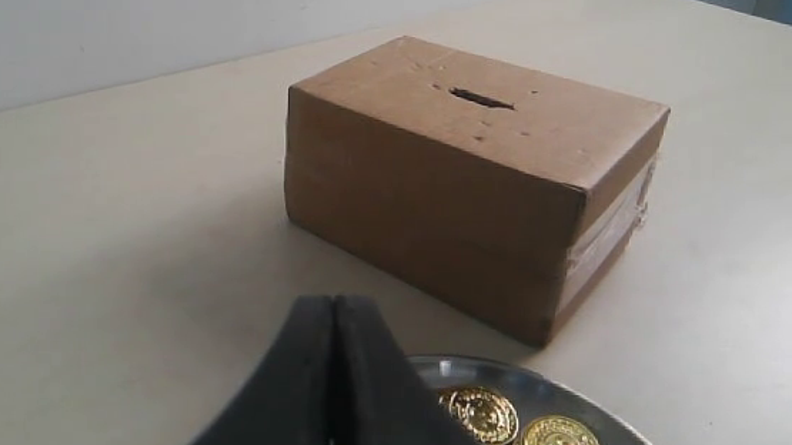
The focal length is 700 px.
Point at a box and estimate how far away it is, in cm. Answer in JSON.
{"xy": [485, 178], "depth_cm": 37.1}
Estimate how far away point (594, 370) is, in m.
0.38
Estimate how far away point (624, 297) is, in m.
0.43
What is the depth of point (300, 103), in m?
0.44
